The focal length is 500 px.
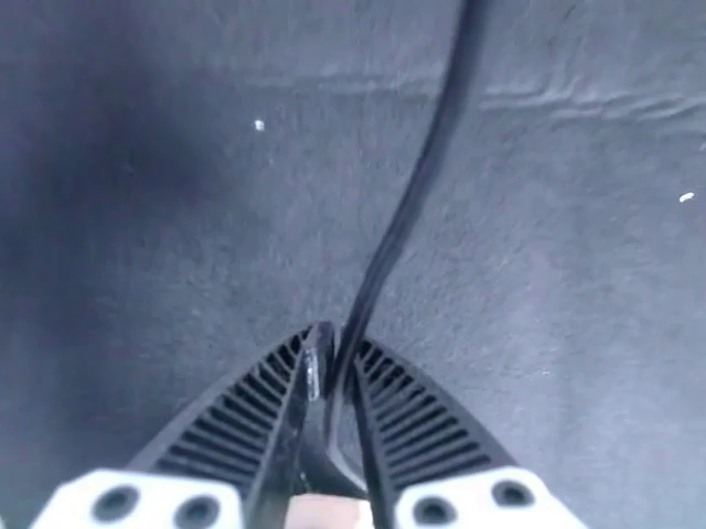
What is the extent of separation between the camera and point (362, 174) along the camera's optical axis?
25.4 centimetres

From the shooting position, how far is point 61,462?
10.18 inches

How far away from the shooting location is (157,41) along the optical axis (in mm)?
253

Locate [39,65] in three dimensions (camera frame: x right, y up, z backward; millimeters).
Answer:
(-160, 99, -261)

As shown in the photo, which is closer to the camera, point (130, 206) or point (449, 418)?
point (449, 418)

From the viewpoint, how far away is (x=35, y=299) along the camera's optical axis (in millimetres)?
259

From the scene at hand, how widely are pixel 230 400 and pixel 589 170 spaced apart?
0.215 m

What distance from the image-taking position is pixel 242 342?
25.6 cm

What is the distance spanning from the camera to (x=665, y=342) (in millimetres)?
246

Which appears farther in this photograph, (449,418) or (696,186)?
(696,186)

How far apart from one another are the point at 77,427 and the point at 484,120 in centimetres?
25.7

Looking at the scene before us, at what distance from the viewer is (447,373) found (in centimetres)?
24.9

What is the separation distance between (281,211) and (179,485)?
0.624ft

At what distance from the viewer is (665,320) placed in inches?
9.69

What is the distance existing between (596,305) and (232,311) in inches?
7.20

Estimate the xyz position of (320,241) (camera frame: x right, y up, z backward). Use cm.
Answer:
(-1.3, 0.7, -25.5)

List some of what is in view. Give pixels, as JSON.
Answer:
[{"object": "black cable", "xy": [410, 193]}]
